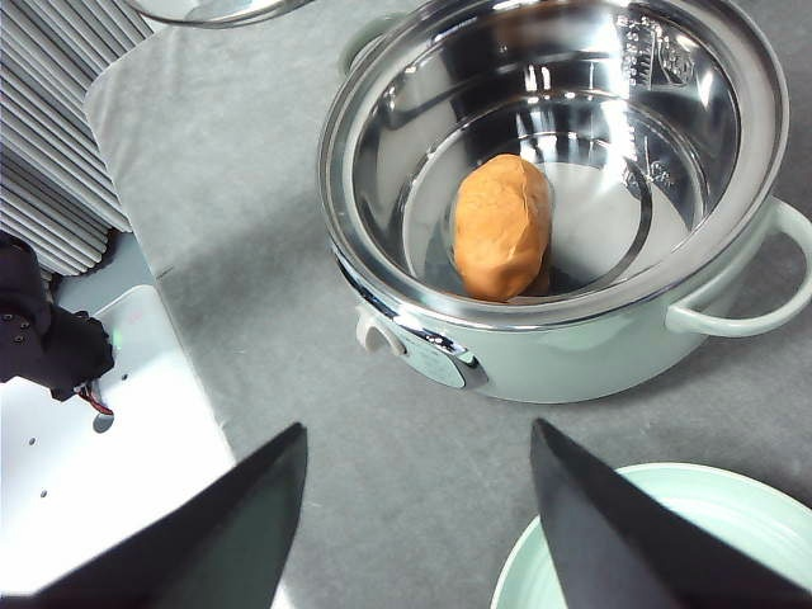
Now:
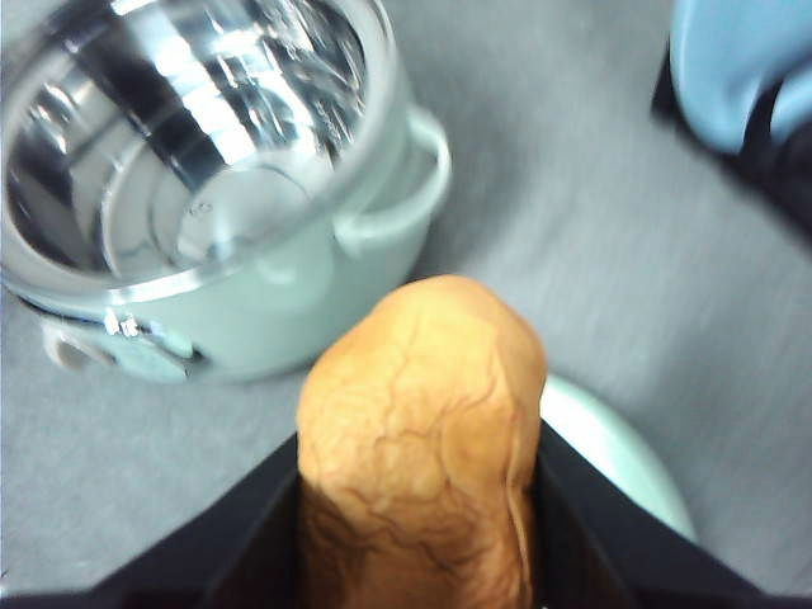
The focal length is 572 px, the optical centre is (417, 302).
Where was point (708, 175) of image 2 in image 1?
out of view
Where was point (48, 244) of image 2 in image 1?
[374, 229]
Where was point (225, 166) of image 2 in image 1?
hidden
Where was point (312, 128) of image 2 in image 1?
[627, 158]
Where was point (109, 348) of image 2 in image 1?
[408, 343]
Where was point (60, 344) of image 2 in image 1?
[371, 329]
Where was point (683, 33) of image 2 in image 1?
out of view
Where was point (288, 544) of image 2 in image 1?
on the gripper
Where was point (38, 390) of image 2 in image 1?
[308, 334]
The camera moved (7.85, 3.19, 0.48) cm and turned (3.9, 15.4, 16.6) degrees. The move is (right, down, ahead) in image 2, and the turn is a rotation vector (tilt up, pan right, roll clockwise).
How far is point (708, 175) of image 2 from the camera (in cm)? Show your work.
Same point in image 1: out of view, so can't triangulate
Depth ≈ 37.6 cm
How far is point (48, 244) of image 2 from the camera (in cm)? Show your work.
Same point in image 1: (374, 229)
Lens distortion: small
With the camera's turn undone = (374, 229) rotated by (-3.9, -15.4, -16.6) degrees = (200, 304)
Parallax in x = 200 − 48 = 152 px
Pixels from centre = 200 − 417 = -217 px
Depth = (focal length × move right − pixels from centre × move ahead) ÷ parallax = (572 × 7.85 − (-217) × 0.48) ÷ 152 = (4490.2 − (-104.16)) ÷ 152 = 4594.36 ÷ 152 = 30.2 cm
